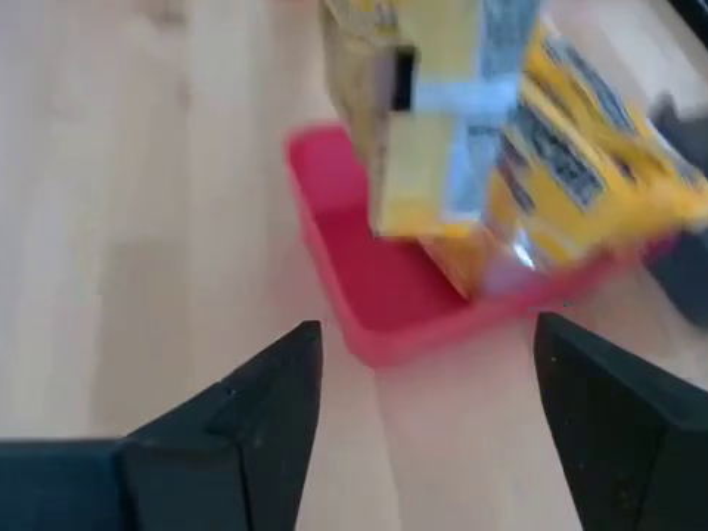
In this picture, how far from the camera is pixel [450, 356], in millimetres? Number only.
264
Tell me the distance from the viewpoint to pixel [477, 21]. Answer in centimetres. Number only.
11.1
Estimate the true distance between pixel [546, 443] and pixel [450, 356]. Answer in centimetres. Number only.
6.5
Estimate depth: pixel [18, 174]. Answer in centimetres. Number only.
30.2
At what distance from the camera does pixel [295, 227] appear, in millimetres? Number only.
298
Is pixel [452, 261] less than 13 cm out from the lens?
no
